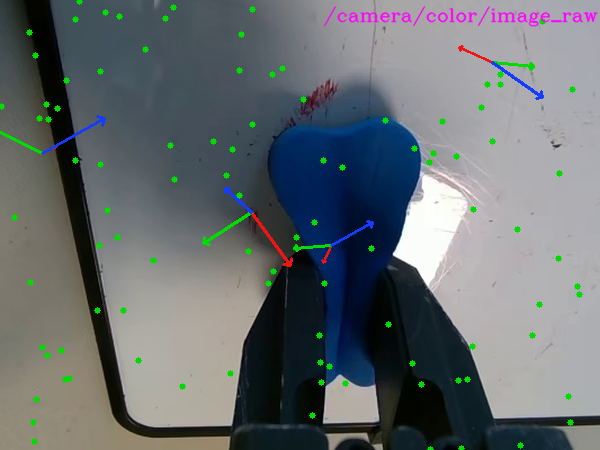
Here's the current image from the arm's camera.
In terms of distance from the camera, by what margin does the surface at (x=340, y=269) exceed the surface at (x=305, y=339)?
23 mm.
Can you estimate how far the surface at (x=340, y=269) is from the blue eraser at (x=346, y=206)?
16 mm.
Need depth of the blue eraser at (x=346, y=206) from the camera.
104 mm.
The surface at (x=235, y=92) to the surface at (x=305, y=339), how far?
63 mm.
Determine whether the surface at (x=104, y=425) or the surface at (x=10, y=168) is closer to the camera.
The surface at (x=10, y=168).
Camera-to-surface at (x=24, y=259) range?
121 mm.
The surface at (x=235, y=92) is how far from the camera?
111 mm.
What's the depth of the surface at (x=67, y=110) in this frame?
109 mm.
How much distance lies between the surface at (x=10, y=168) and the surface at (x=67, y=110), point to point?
21 mm.
